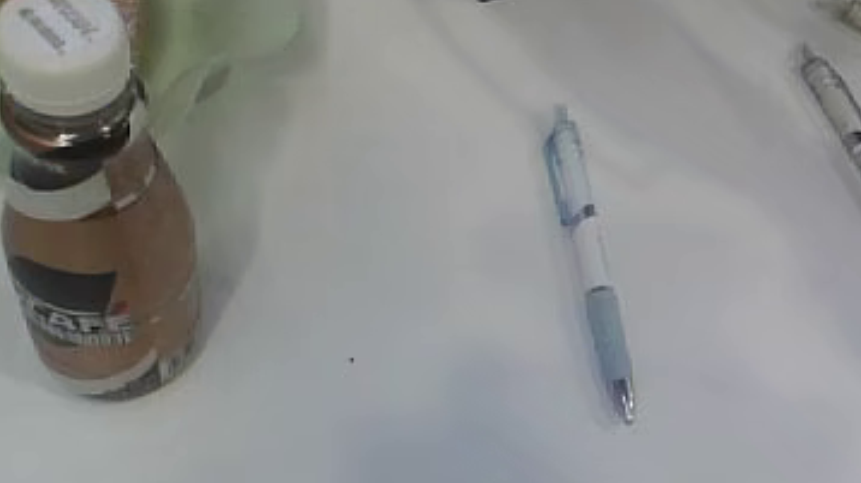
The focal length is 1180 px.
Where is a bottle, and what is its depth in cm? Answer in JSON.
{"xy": [97, 236], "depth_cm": 33.8}
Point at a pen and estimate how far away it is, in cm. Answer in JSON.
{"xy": [835, 102], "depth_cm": 53.5}
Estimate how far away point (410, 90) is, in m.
0.512
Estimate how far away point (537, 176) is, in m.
0.496
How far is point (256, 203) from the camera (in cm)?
47.1
